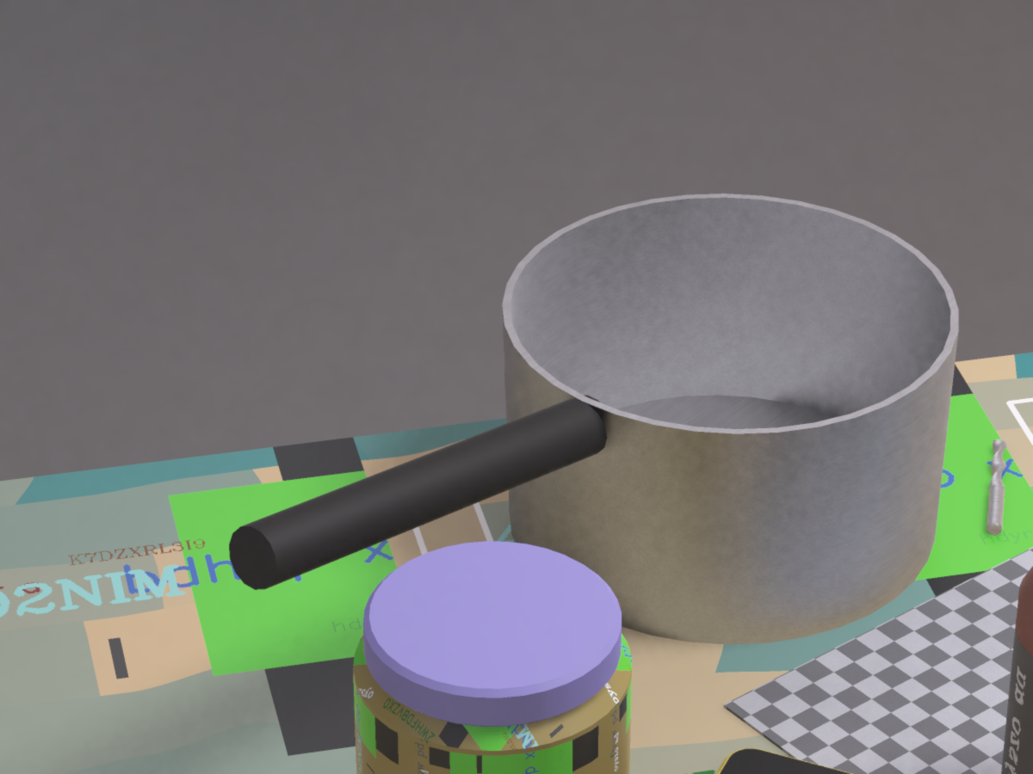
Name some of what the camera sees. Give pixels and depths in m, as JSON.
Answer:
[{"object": "pot", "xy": [702, 356], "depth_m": 1.421}]

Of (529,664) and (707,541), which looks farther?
(707,541)

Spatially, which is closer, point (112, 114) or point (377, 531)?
point (377, 531)

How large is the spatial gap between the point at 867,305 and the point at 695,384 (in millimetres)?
86

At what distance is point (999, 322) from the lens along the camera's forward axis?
9.771ft

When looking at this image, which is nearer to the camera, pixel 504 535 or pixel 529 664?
pixel 529 664

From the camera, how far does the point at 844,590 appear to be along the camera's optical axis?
51.06 inches

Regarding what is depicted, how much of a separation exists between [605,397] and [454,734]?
33.9 cm

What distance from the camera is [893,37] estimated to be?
11.205ft

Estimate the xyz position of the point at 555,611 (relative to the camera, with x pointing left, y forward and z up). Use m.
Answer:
(-0.012, 1.122, -0.072)

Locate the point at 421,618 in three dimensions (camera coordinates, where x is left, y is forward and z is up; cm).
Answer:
(3.0, 111.9, -7.4)

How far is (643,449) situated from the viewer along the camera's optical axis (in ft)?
4.12

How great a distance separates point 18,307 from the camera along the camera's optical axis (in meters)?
3.00

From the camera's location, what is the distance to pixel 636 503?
4.171 ft

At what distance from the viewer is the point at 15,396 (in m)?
2.88

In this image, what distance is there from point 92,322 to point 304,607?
1.69m

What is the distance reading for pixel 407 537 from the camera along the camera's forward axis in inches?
53.31

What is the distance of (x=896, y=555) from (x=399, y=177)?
75.19 inches
